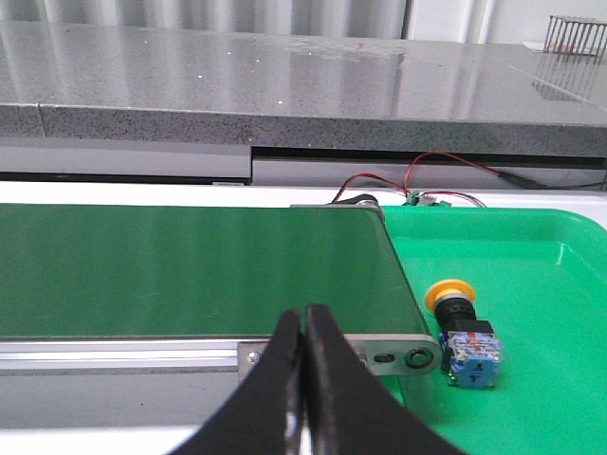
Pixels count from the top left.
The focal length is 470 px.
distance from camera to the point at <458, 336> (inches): 12
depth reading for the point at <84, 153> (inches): 21
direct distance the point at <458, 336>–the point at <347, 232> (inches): 4
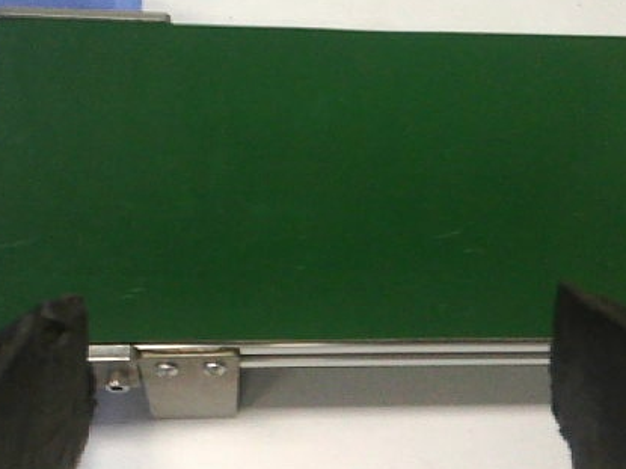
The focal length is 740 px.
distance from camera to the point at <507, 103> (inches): 12
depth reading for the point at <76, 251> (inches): 10
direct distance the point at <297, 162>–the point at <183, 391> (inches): 4
